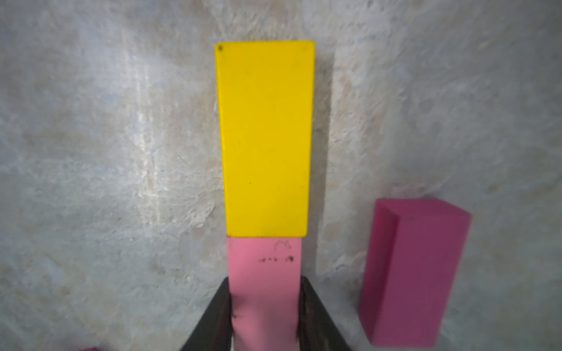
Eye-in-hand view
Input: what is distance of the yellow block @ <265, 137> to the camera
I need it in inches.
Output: 2.6 inches
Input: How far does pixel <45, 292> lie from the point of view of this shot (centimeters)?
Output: 9.8 centimeters
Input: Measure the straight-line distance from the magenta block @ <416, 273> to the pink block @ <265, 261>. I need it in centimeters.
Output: 6.0 centimeters
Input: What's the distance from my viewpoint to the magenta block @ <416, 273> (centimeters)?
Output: 7.8 centimeters
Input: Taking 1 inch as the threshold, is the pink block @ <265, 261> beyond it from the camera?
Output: yep
